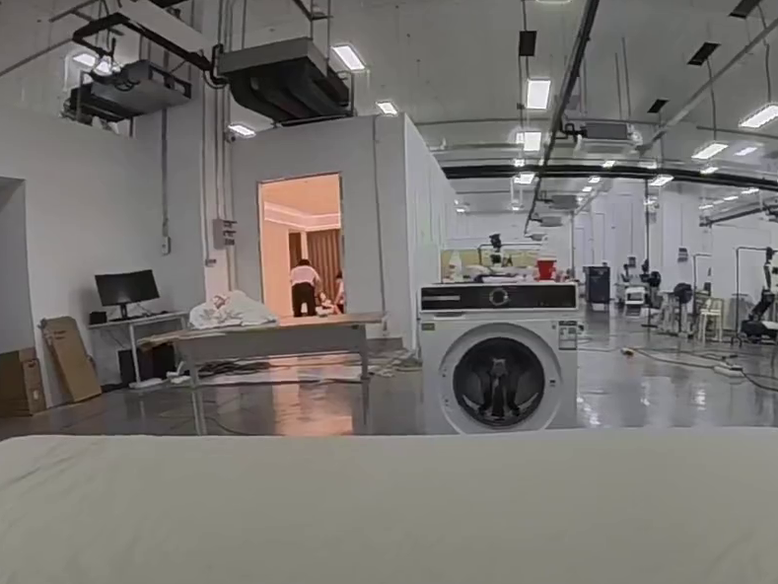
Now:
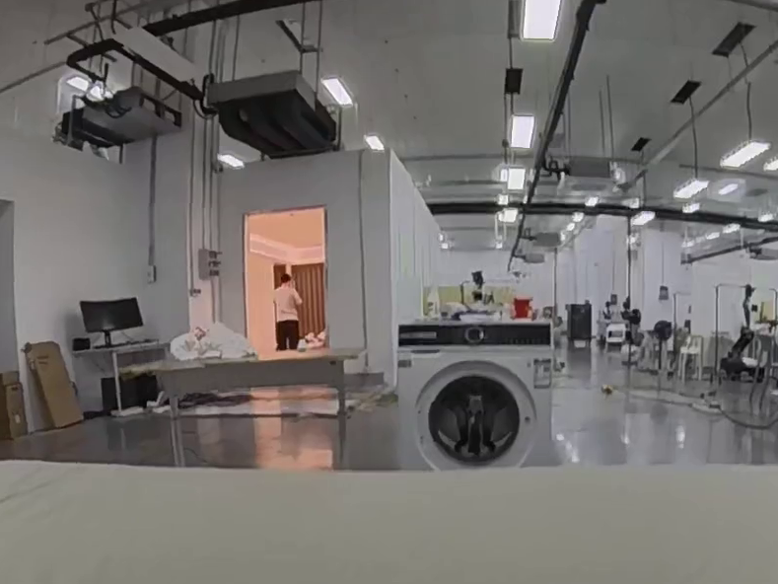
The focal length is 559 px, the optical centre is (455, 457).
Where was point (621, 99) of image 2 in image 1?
[638, 61]
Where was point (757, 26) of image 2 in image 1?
out of view
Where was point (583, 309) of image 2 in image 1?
[601, 271]
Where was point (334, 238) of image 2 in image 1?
[350, 204]
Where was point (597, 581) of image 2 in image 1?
[643, 545]
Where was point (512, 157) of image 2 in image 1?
[527, 120]
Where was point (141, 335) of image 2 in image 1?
[157, 307]
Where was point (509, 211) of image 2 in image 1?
[525, 174]
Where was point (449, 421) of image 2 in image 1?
[473, 384]
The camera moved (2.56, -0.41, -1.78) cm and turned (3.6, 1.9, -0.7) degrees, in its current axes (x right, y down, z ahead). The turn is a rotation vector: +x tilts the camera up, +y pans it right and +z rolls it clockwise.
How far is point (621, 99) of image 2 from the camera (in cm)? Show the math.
In image 1: (638, 61)
Lens distortion: too large to triangulate
Depth ≈ 686.6 cm
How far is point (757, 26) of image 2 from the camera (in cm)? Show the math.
In image 1: out of view, so can't triangulate
Depth ≈ 526.5 cm
